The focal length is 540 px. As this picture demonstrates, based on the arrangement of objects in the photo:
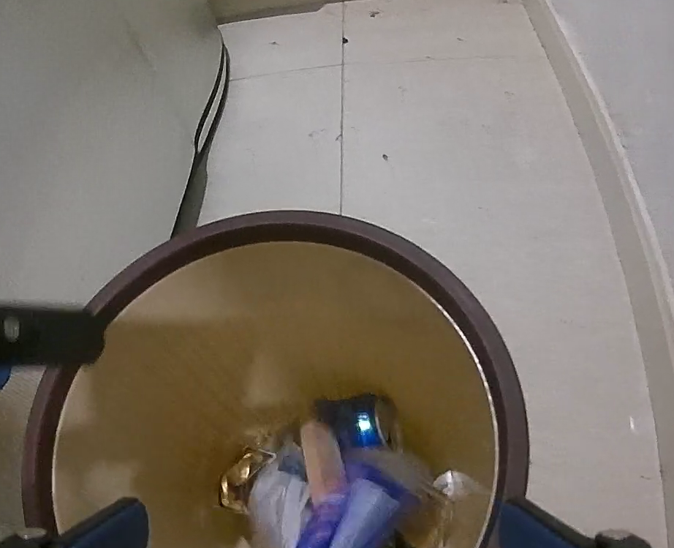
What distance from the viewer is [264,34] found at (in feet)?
2.341

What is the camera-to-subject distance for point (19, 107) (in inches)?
12.69

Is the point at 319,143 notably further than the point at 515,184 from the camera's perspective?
Yes

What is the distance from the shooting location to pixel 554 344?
436mm

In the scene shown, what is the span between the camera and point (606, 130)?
18.96 inches

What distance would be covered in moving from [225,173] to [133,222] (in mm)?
150

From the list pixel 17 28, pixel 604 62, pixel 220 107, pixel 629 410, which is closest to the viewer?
pixel 17 28

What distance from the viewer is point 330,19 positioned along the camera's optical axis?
0.705 metres

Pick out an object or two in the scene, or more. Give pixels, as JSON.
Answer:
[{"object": "bin", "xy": [506, 388]}]

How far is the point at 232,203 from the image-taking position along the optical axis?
22.22 inches

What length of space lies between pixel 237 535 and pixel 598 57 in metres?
0.537

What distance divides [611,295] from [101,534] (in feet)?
1.517

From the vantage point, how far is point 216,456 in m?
0.332

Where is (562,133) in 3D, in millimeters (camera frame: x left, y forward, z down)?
(-243, 548, -160)

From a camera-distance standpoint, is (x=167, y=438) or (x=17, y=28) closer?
(x=167, y=438)

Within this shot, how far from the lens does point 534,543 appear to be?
0.100 metres

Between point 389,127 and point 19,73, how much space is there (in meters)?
0.379

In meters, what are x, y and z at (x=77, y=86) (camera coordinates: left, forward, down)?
(0.205, 0.389, -0.159)
